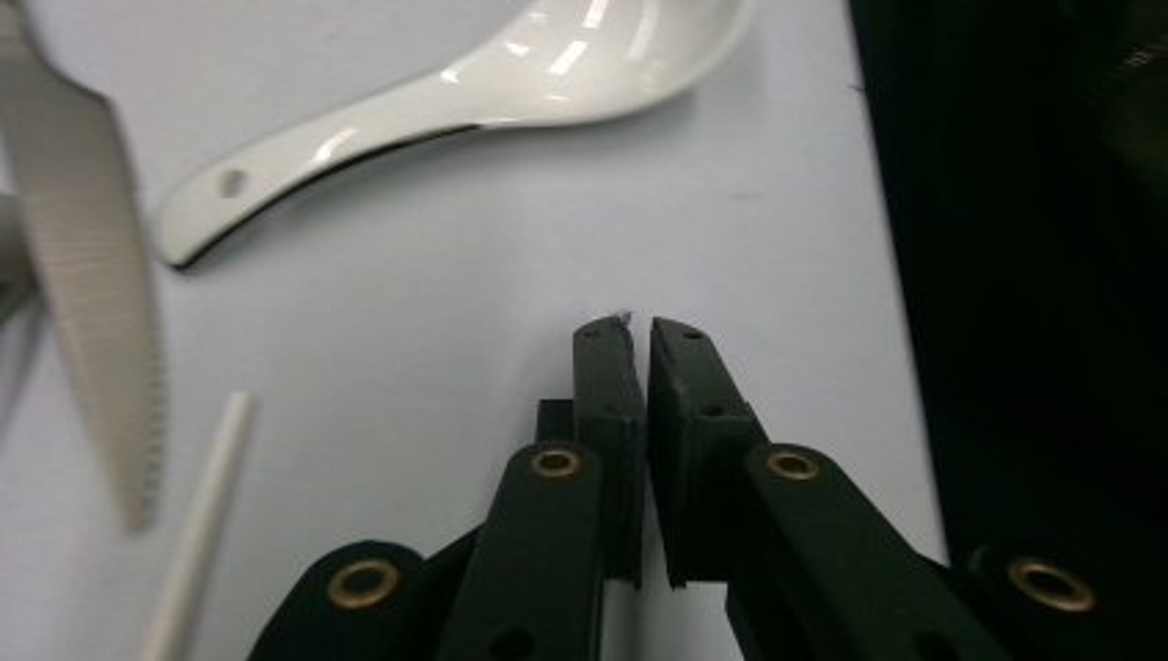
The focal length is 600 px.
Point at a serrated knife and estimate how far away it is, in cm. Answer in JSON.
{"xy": [61, 144], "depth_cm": 12.6}
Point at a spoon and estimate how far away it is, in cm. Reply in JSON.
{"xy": [590, 59], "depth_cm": 12.8}
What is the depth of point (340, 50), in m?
0.142
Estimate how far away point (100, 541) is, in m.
0.101
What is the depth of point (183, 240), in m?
0.117
